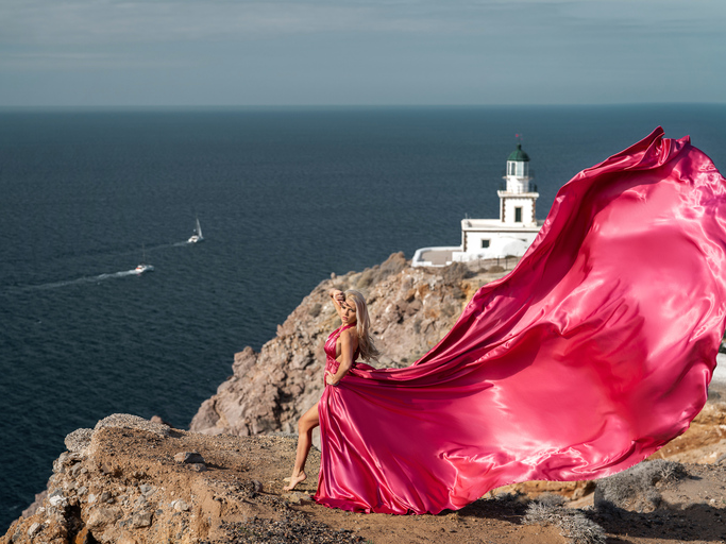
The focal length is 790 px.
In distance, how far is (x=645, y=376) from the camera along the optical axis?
856cm

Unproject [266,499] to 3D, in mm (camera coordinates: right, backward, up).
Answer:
(-1102, -8964, -2598)

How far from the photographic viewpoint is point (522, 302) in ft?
30.5

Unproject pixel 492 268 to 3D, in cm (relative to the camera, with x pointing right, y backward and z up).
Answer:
(593, -3603, 17)

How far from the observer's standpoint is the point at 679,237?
8673mm

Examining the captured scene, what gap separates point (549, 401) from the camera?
360 inches

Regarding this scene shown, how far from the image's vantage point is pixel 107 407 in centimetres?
4131

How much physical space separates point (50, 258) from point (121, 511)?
213 feet

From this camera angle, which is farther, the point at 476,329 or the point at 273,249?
the point at 273,249

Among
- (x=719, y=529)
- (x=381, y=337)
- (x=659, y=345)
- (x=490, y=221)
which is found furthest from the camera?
(x=490, y=221)

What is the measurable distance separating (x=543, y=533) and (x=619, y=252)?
128 inches

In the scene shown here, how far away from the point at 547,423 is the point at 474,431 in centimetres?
85

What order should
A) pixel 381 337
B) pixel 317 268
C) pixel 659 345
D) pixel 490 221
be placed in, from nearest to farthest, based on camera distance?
pixel 659 345 < pixel 381 337 < pixel 490 221 < pixel 317 268

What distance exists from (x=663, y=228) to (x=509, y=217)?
3936 centimetres

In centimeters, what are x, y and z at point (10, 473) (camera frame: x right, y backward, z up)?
(-1562, -3477, -892)

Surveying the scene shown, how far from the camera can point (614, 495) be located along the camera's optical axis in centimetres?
1189

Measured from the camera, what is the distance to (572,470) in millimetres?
8691

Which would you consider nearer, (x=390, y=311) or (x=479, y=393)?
(x=479, y=393)

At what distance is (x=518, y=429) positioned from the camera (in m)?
9.16

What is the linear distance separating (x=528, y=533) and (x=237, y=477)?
11.8ft

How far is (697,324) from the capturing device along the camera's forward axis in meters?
8.30

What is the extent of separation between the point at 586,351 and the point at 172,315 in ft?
164

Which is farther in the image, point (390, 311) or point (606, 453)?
point (390, 311)
